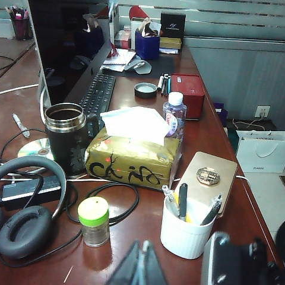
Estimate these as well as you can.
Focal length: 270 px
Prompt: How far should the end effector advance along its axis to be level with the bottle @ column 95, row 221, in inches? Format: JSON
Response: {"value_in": 10.5}

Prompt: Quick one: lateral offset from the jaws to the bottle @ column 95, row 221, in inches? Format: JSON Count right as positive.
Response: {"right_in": -4.4}

